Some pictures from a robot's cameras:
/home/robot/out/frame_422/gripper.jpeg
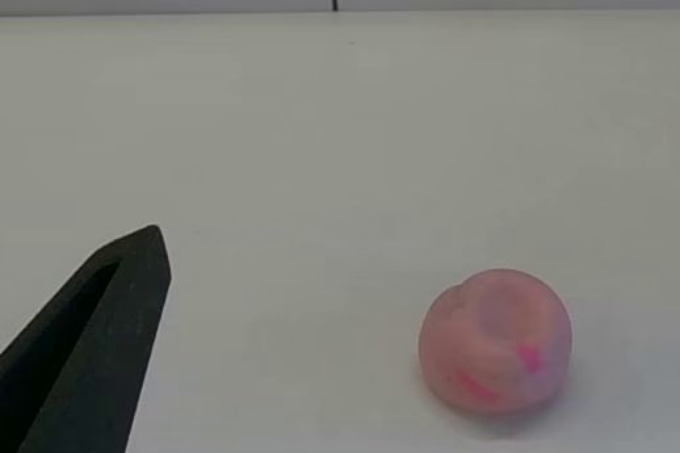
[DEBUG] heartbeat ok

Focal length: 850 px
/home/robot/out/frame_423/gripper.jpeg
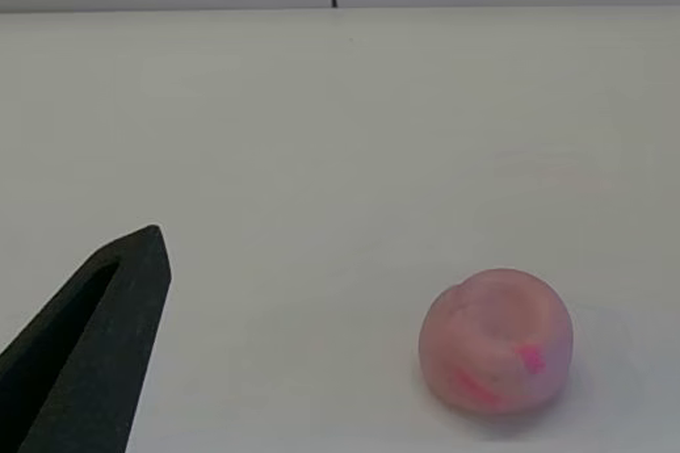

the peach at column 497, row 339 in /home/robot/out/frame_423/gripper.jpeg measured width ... 6.4 cm
